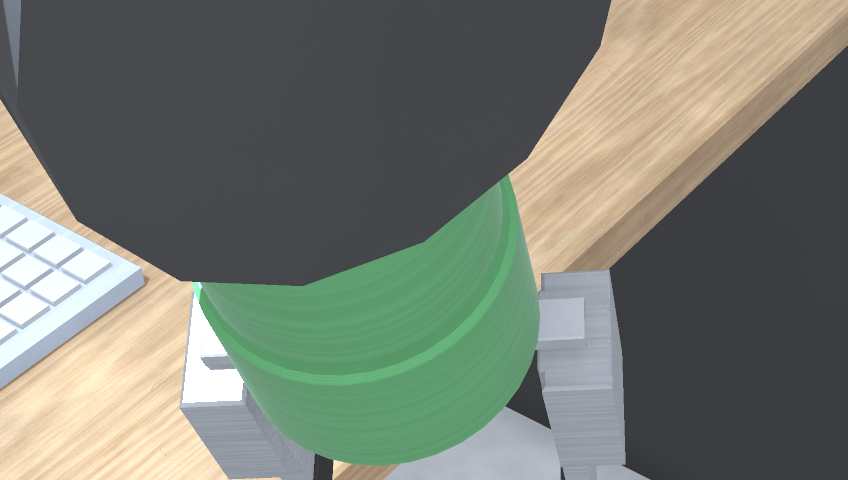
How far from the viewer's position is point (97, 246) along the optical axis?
80.2 cm

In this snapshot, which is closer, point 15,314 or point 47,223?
point 15,314

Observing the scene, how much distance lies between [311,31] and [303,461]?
0.264 metres

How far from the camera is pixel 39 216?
32.34 inches

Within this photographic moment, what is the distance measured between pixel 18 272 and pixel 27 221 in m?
0.038

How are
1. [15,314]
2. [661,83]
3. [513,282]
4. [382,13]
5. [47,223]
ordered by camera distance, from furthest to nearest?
1. [661,83]
2. [47,223]
3. [15,314]
4. [513,282]
5. [382,13]

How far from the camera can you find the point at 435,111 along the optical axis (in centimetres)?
27.8

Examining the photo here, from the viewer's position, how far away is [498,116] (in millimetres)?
285

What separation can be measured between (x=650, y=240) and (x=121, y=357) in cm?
77.1

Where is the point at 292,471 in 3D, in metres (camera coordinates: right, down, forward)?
(-0.038, 0.067, 0.500)

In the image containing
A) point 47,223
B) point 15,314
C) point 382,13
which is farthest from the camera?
point 47,223

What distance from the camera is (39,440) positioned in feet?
2.372

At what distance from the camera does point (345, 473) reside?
709 mm

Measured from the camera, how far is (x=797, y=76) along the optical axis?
953 millimetres

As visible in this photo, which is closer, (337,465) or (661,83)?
(337,465)

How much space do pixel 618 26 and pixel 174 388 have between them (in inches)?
14.23

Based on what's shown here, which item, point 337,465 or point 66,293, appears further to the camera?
point 66,293

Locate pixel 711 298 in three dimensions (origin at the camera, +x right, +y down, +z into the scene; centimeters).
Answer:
(24.1, 4.9, 144.9)

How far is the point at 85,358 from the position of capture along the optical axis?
762 millimetres

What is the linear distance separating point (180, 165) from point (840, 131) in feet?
3.528

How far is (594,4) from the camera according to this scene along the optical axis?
0.282 meters

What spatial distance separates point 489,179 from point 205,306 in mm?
126

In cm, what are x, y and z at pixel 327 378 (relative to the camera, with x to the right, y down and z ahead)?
(-2.1, 3.1, 38.4)
